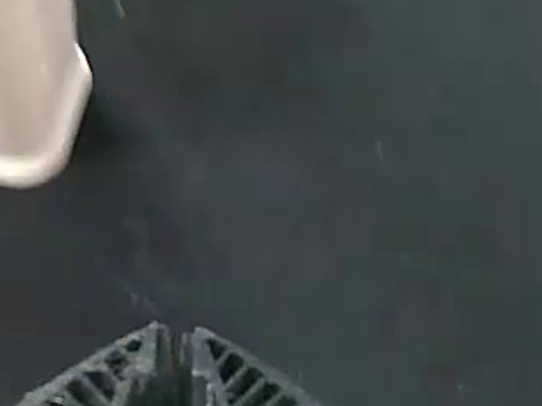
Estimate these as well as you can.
- Which is the more faraway one, the surface at (x=23, y=368) or the surface at (x=527, y=101)? Use a full sentence.
- Depth comparison of the surface at (x=23, y=368) and the surface at (x=527, y=101): the farther is the surface at (x=527, y=101).
- What's the distance to the surface at (x=331, y=182) from the camera position in millimetres? Use a full sentence.
- The camera is separated from the surface at (x=331, y=182) by 298 mm.
- Work out how far the surface at (x=243, y=338) is from the camera's viewpoint. Give it in millimetres. Use a full sentence.
- Along the camera's viewing axis, the surface at (x=243, y=338) is 269 mm out.
- Give the depth of the surface at (x=115, y=304) relative to the camera. Give it in millimetres. Use a full sentence.
- The camera depth at the surface at (x=115, y=304) is 271 mm.
- What's the camera's distance to the surface at (x=380, y=47) in millimetres? Use a full sentence.
- Looking through the camera, the surface at (x=380, y=47) is about 325 mm away.
- How far is the surface at (x=272, y=335) from the surface at (x=23, y=368) in millimetres? Use a full sentence.
- A string stretched from the surface at (x=272, y=335) to the surface at (x=23, y=368) would measure 84 mm.
